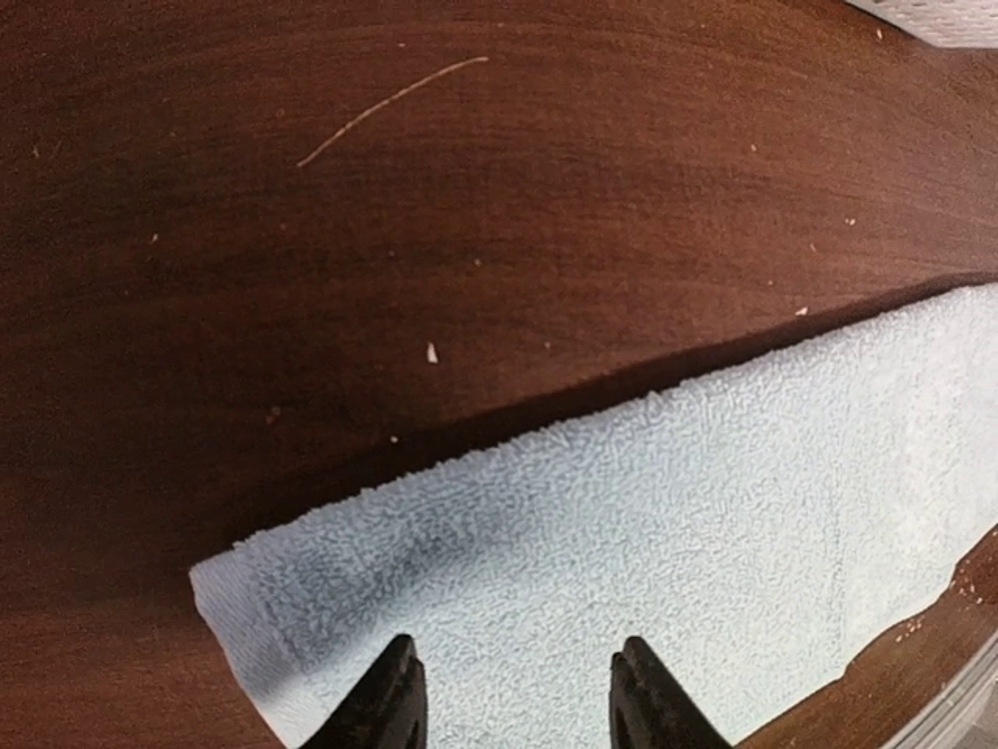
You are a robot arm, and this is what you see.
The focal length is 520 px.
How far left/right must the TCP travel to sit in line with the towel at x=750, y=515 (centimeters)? Right 7.4 centimeters
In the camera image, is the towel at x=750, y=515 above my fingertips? Yes
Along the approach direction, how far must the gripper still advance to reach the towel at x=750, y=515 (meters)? About 0.059 meters
